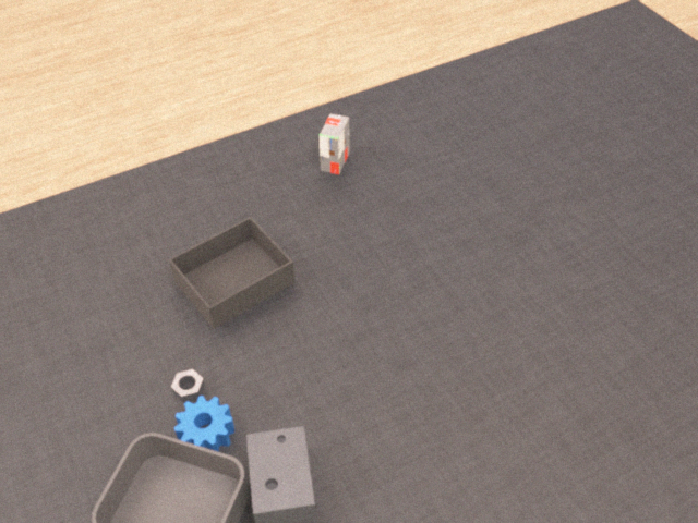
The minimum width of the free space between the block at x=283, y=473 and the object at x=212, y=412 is 0.9 inches.
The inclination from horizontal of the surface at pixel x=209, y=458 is 89 degrees.
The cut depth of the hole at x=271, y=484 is 0.3 inches.
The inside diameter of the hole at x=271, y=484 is 0.4 inches.
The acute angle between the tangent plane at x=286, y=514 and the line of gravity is 0 degrees.
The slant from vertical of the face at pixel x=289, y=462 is 90 degrees.
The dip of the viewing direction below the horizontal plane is 49 degrees.
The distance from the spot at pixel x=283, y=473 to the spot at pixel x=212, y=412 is 3.8 inches.
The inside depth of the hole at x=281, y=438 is 0.2 inches.
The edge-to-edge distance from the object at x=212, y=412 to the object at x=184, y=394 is 0.4 inches.
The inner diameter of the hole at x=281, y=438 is 0.3 inches.
